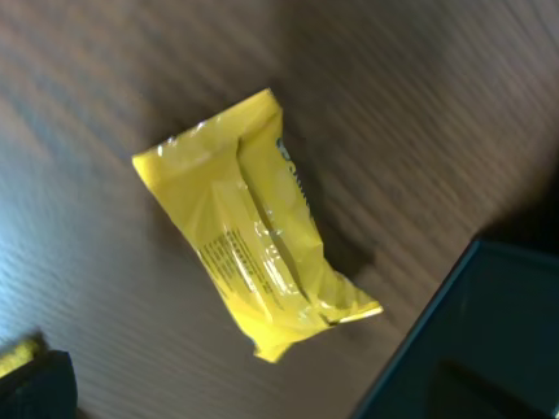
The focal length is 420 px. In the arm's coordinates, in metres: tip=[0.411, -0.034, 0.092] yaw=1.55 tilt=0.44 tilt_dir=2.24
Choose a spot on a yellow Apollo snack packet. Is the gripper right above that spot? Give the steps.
Yellow Apollo snack packet: pixel (219, 175)
Spot straight below the gripper: (168, 261)
Gap right in the picture ≈ 0.015 m
Gap up in the picture ≈ 0.039 m
Picture right, in the arm's axes = (cos(yaw), sin(yaw)) = (cos(1.55), sin(1.55)) = (0.021, 1.000)
Picture up, in the arm's axes = (-sin(yaw), cos(yaw)) = (-1.000, 0.021)
Move = gap right × picture right + gap up × picture up = 0.015 × (0.021, 1.000) + 0.039 × (-1.000, 0.021) = (-0.039, 0.016) m
New position = tip + move = (0.411, -0.034) + (-0.039, 0.016) = (0.372, -0.018) m
Length of the move = √((-0.039)² + 0.016²) = 0.042 m
Lined up (within 0.02 m)? 0.042 ≥ 0.02, so no
